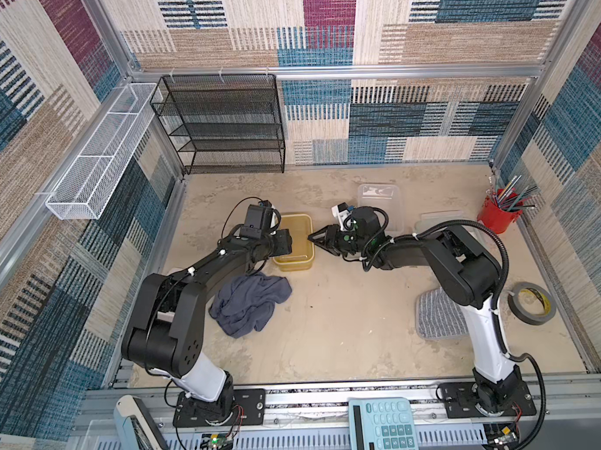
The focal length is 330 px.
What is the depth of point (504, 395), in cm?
64.7
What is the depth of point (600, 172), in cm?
79.5
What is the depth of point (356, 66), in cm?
96.5
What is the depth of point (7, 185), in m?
0.590
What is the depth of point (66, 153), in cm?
72.3
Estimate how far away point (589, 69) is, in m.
0.819
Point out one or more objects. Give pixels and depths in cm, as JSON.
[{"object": "grey striped cloth", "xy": [438, 317], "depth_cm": 87.0}, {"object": "pens in red cup", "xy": [511, 196], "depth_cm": 100.1}, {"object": "white handheld device", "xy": [133, 429], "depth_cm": 70.0}, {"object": "white wire mesh basket", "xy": [90, 178], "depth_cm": 73.9}, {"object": "aluminium front rail", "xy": [320, 406], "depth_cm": 76.6}, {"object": "black wire mesh shelf", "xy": [216, 123], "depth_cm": 111.4}]
